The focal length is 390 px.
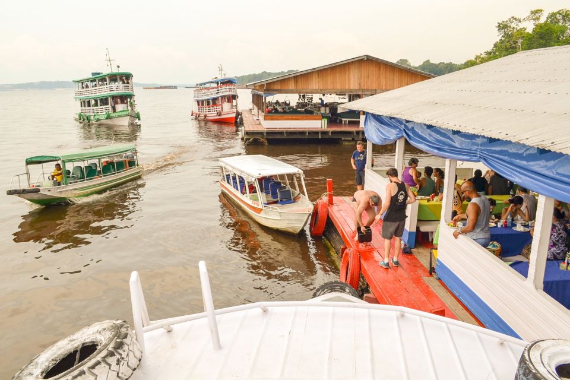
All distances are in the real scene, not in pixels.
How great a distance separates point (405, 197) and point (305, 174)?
47.3 ft

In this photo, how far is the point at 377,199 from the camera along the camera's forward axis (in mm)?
8570

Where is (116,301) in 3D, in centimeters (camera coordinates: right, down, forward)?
(-427, 282, 995)

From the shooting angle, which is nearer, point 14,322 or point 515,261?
point 515,261

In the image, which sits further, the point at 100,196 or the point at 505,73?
the point at 100,196

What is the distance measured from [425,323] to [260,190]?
10.7 metres

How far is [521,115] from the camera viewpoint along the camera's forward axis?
5449 mm

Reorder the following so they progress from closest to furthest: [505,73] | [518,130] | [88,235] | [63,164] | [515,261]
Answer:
[518,130] < [515,261] < [505,73] < [88,235] < [63,164]

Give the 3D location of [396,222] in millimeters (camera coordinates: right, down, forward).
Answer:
(2170, 642, 7648)

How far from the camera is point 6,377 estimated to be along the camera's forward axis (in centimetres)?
755

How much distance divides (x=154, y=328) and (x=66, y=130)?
50.2 metres

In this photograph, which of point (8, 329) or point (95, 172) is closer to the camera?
point (8, 329)

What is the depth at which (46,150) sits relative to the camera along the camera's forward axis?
32.2 m

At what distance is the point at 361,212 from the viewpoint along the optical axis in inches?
356

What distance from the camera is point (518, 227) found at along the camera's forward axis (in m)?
7.17

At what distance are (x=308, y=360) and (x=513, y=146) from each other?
4012 mm

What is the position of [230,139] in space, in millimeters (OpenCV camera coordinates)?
(-4824, -4407, 34469)

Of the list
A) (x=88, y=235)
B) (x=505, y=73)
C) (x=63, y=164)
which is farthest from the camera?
(x=63, y=164)

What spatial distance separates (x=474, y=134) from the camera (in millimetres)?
5660

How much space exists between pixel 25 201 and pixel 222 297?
13.7 meters

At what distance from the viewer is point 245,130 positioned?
29375mm

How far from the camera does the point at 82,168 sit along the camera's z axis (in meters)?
18.3

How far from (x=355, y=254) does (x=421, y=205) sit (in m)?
1.85
